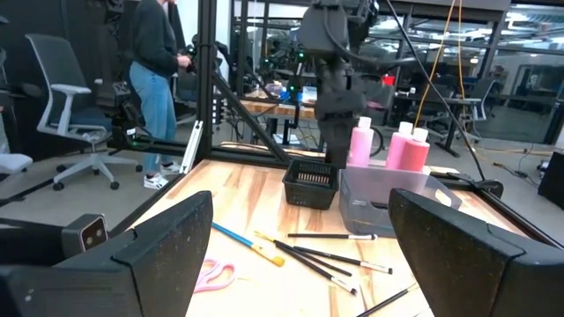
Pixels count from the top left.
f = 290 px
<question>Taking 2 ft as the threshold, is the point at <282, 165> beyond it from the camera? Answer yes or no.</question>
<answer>Yes.</answer>
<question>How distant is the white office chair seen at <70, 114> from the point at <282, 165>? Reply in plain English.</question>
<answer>Around 6.8 ft, point to point.</answer>
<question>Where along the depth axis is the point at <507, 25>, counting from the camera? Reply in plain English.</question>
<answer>Estimated at 13.5 ft.</answer>
